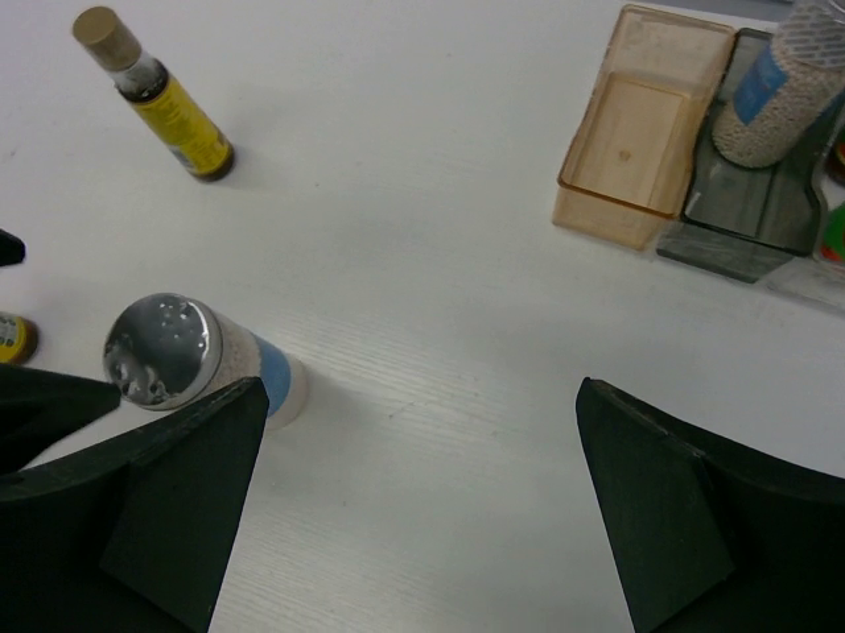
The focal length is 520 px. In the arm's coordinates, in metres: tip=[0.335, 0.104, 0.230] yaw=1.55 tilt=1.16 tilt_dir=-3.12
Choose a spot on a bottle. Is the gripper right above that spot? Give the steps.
Bottle: at (153, 92)
Going straight down, the gripper lands at: (454, 440)
Gap right in the image ≈ -0.195 m
Gap up in the image ≈ 0.225 m
Image right, in the arm's axes = (cos(yaw), sin(yaw)) = (cos(1.55), sin(1.55)) = (0.021, 1.000)
Image up, in the arm's axes = (-sin(yaw), cos(yaw)) = (-1.000, 0.021)
Move = gap right · image right + gap up · image up = -0.195 · (0.021, 1.000) + 0.225 · (-1.000, 0.021) = (-0.229, -0.190) m
Target = tip + move = (0.335, 0.104) + (-0.229, -0.190) = (0.106, -0.086) m
Distance to move = √((-0.229)² + (-0.190)²) = 0.298 m
Lined up (within 0.02 m)? 0.298 ≥ 0.02, so no
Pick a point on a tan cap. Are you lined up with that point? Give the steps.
Tan cap: at (101, 32)
Going straight down, the gripper lands at: (454, 440)
Gap right in the image ≈ -0.200 m
Gap up in the image ≈ 0.231 m
Image right, in the arm's axes = (cos(yaw), sin(yaw)) = (cos(1.55), sin(1.55)) = (0.021, 1.000)
Image up, in the arm's axes = (-sin(yaw), cos(yaw)) = (-1.000, 0.021)
Move = gap right · image right + gap up · image up = -0.200 · (0.021, 1.000) + 0.231 · (-1.000, 0.021) = (-0.235, -0.195) m
Target = tip + move = (0.335, 0.104) + (-0.235, -0.195) = (0.100, -0.091) m
Distance to move = √((-0.235)² + (-0.195)²) = 0.305 m
Lined up (within 0.02 m)? 0.305 ≥ 0.02, so no
